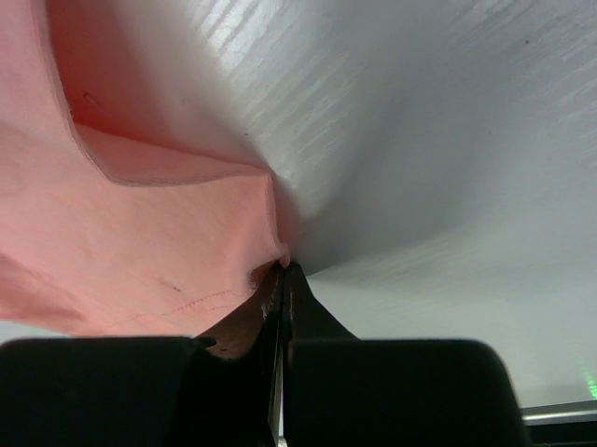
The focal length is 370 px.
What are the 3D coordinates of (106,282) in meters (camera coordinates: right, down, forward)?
(-0.097, 0.028, 0.183)

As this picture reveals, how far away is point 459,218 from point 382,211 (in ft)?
0.08

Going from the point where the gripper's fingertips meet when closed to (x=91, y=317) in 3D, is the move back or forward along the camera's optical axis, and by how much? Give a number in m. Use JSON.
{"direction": "forward", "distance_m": 0.063}

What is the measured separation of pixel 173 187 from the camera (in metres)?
0.13

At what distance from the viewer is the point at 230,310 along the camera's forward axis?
0.18 metres

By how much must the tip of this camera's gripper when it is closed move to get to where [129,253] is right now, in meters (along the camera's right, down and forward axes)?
(-0.071, -0.007, 0.015)

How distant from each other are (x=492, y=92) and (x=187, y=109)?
0.08 meters

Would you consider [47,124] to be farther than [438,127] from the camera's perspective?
Yes

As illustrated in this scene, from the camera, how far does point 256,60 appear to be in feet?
0.32

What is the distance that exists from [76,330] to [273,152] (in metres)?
0.18

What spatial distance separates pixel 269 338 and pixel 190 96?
73 mm

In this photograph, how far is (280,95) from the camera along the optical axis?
0.336 ft

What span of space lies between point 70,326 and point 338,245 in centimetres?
17.8

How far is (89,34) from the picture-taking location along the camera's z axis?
0.331ft

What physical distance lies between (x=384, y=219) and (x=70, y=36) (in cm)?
10.9

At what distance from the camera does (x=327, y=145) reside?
110mm

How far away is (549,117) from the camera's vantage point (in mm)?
93

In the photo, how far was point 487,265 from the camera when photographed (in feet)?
0.43

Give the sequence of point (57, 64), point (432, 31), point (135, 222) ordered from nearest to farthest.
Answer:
point (432, 31)
point (57, 64)
point (135, 222)

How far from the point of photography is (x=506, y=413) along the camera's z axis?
30mm

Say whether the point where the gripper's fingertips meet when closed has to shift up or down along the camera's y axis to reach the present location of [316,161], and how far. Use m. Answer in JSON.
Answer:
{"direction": "up", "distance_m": 0.039}

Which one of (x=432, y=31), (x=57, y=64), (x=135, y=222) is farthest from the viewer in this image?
(x=135, y=222)

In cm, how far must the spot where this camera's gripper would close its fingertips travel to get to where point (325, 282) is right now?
1.7

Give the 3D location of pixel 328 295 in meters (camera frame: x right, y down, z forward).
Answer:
(0.012, 0.030, 0.159)

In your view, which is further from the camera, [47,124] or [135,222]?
[135,222]

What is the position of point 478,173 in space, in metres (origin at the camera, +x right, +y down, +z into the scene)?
(0.052, -0.015, 0.107)

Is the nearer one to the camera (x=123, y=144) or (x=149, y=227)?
(x=123, y=144)
